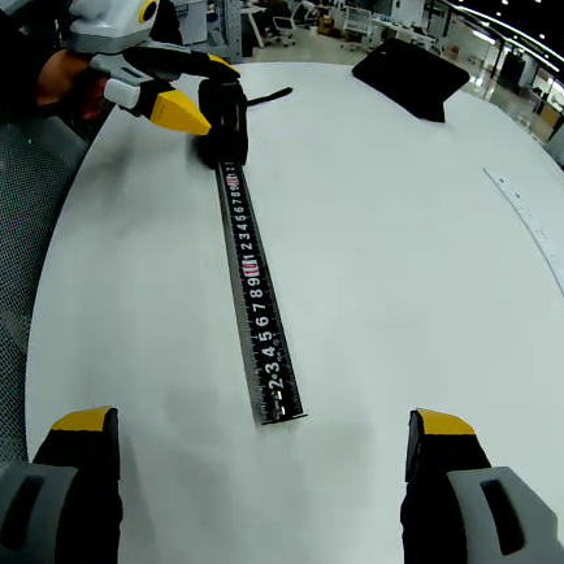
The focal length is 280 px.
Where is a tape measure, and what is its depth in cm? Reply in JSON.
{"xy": [270, 376], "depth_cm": 15.6}
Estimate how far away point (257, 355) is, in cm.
16.3
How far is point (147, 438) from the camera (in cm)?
14.0
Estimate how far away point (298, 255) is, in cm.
20.5
